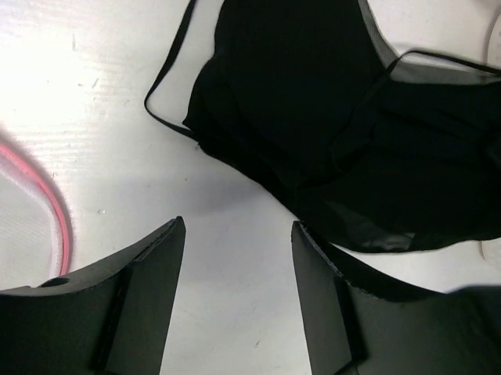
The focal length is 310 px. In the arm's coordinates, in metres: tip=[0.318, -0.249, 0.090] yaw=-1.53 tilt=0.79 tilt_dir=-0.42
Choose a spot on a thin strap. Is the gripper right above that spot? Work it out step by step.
Thin strap: pixel (186, 19)
Where the gripper would land: (196, 194)
Offset right in the picture ~ -0.005 m
Offset up in the picture ~ 0.114 m
Picture right, in the arm's axes = (cos(yaw), sin(yaw)) = (cos(-1.53), sin(-1.53)) = (0.041, -0.999)
Picture up, in the arm's axes = (-sin(yaw), cos(yaw)) = (0.999, 0.041)
Move = offset right * picture right + offset up * picture up = -0.005 * (0.041, -0.999) + 0.114 * (0.999, 0.041) = (0.114, 0.010) m
Goal = tip + move = (0.318, -0.249) + (0.114, 0.010) = (0.432, -0.239) m
Length of the move = sqrt(0.114**2 + 0.010**2) = 0.114 m
Lined up (within 0.02 m)? 0.114 >= 0.02, so no
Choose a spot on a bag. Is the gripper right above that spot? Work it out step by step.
Bag: pixel (376, 144)
Where the gripper would land: (196, 194)
Offset right in the picture ~ 0.155 m
Offset up in the picture ~ 0.035 m
Picture right, in the arm's axes = (cos(yaw), sin(yaw)) = (cos(-1.53), sin(-1.53)) = (0.041, -0.999)
Picture up, in the arm's axes = (-sin(yaw), cos(yaw)) = (0.999, 0.041)
Move = offset right * picture right + offset up * picture up = 0.155 * (0.041, -0.999) + 0.035 * (0.999, 0.041) = (0.041, -0.153) m
Goal = tip + move = (0.318, -0.249) + (0.041, -0.153) = (0.359, -0.402) m
Length of the move = sqrt(0.041**2 + (-0.153)**2) = 0.158 m
Lined up (within 0.02 m)? 0.158 >= 0.02, so no
